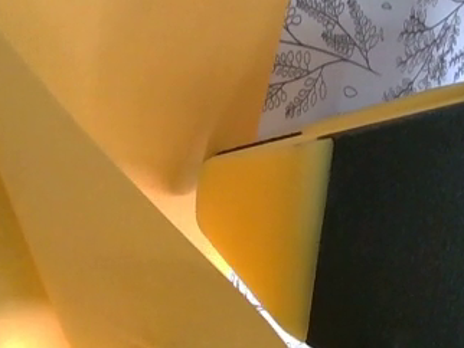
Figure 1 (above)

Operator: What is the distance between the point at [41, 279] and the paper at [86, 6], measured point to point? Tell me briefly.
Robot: The distance is about 0.05m.
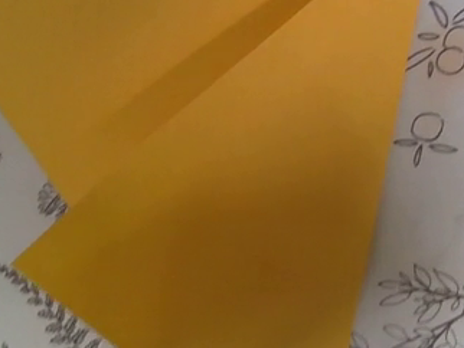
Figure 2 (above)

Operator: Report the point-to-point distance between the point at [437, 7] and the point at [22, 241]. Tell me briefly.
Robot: roughly 0.10m
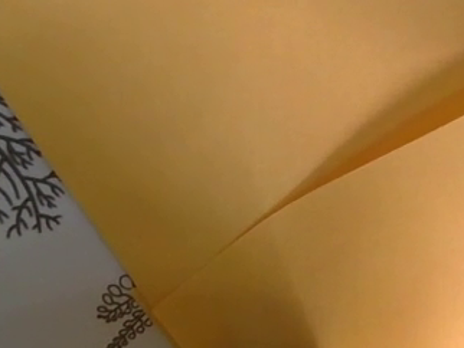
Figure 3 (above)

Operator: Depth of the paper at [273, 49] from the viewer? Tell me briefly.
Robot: The paper at [273, 49] sits about 0.08m away.
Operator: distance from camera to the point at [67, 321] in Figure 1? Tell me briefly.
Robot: Around 0.11m.
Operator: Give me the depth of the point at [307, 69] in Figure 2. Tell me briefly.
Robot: Somewhere near 0.10m.
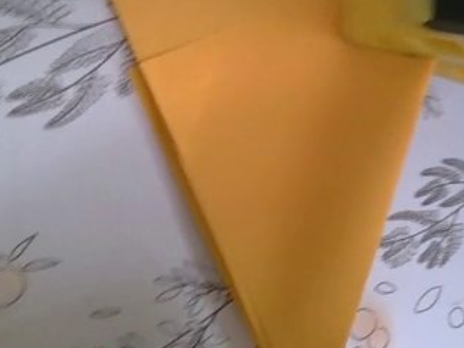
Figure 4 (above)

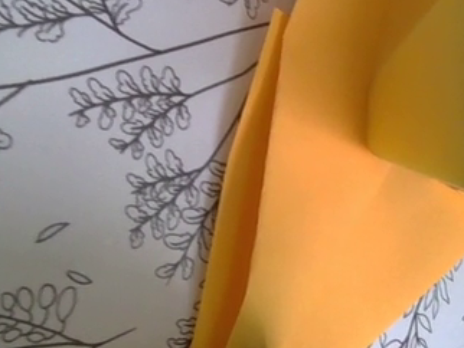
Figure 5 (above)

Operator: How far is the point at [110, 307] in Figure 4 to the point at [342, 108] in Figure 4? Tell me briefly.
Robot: Around 0.07m.
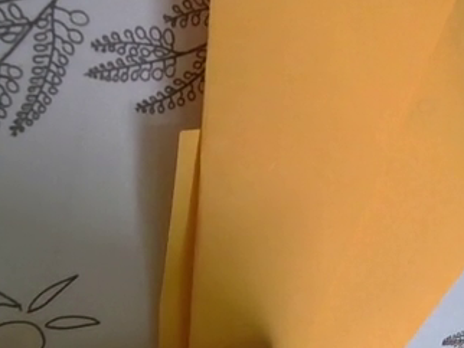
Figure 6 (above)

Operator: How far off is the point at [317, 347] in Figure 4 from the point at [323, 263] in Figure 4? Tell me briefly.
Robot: The distance is about 0.02m.
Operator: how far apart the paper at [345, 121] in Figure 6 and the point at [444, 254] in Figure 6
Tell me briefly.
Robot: Close to 0.04m.
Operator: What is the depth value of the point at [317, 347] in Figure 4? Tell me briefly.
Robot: That's 0.12m.
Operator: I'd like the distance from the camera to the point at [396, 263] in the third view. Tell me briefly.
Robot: Estimated at 0.10m.
